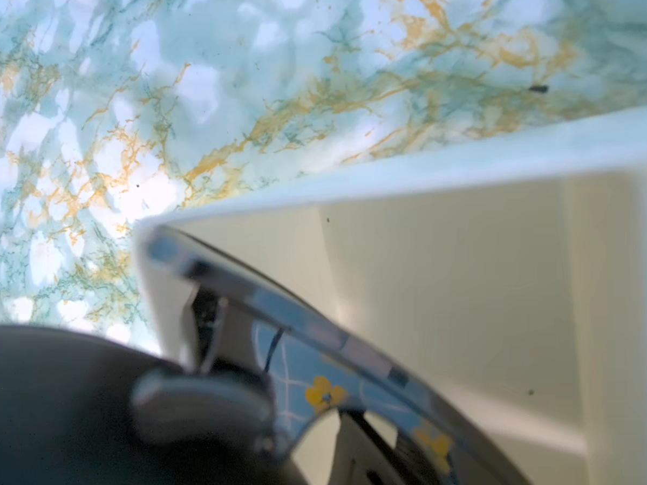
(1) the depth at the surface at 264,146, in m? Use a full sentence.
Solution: From the lens, the surface at 264,146 is about 0.162 meters away.
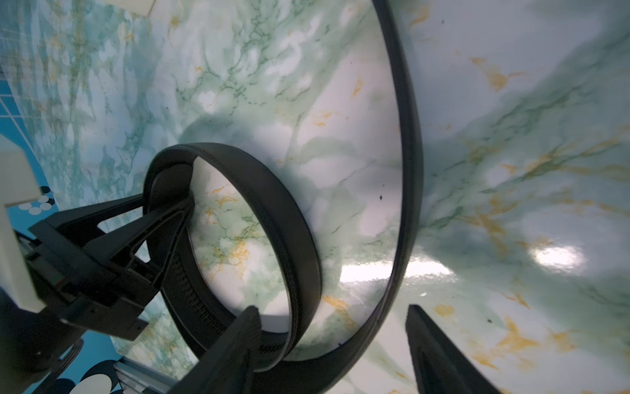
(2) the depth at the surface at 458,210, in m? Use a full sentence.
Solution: From the lens, the surface at 458,210 is about 0.108 meters away.
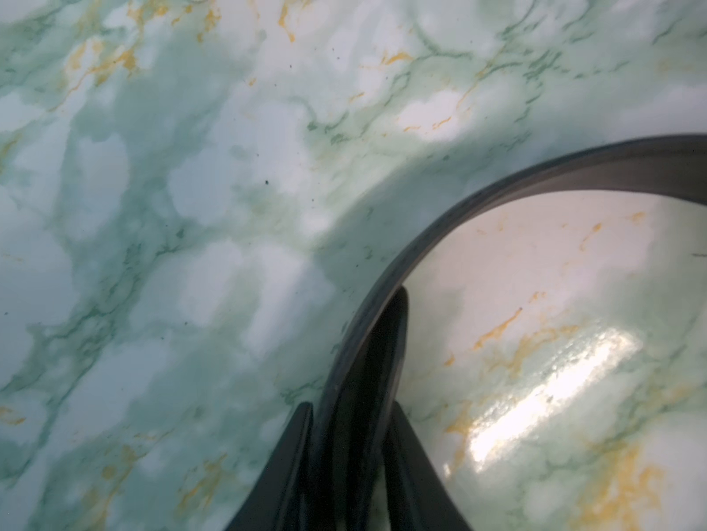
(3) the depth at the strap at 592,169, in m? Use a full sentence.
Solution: From the lens, the strap at 592,169 is about 0.091 meters away.
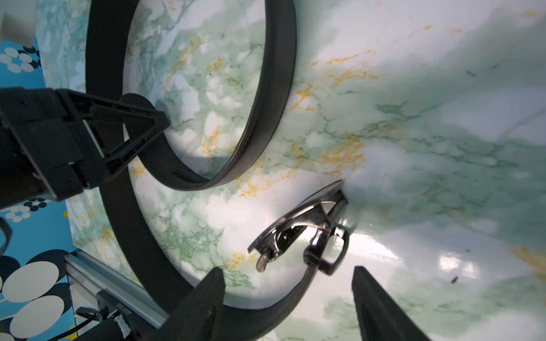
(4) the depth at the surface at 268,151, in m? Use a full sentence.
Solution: From the lens, the surface at 268,151 is about 0.156 meters away.
